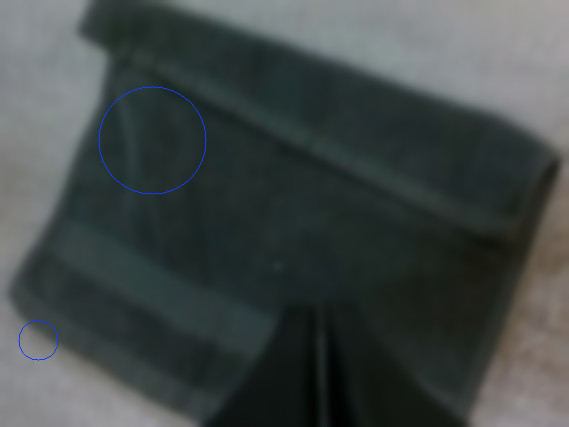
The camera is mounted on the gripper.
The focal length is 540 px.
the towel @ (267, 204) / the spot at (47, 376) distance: 6.8 inches
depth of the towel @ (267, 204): 12.6 inches
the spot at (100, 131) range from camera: 13.8 inches
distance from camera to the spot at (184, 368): 12.4 inches
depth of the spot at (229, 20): 13.5 inches
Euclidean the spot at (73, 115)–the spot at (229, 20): 4.7 inches
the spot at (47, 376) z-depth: 13.2 inches
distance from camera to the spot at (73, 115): 14.1 inches
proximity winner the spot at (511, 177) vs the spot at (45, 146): the spot at (511, 177)
